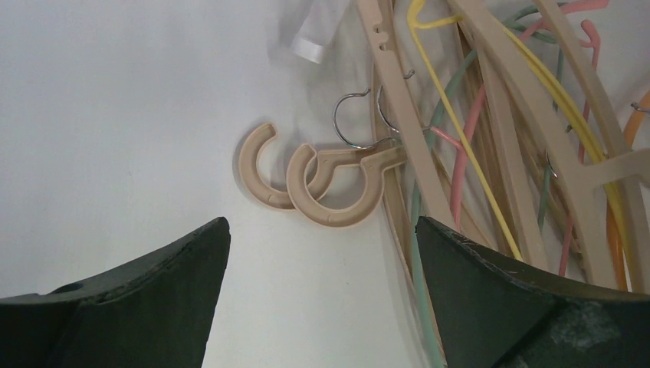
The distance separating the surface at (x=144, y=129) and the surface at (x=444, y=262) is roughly 0.260 m.
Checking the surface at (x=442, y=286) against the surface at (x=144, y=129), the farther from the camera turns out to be the surface at (x=144, y=129).
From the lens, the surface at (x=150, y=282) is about 0.081 m away.
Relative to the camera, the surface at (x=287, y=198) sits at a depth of 0.271 m.
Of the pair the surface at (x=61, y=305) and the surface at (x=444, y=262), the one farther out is the surface at (x=444, y=262).
